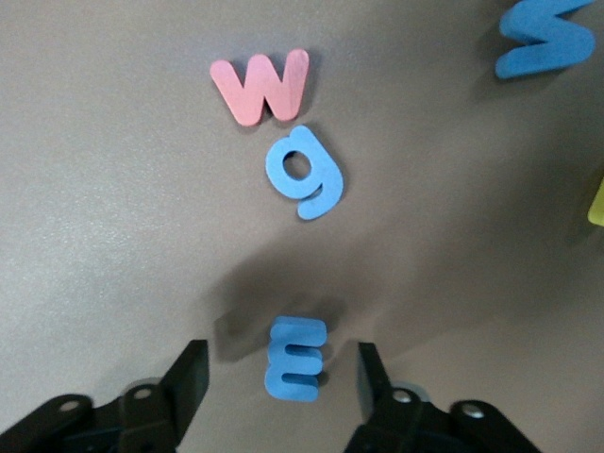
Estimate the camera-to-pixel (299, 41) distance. 135 mm
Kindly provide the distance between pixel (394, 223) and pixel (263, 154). 60 mm
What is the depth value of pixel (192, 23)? 133 mm
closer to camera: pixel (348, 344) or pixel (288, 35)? Pixel (288, 35)
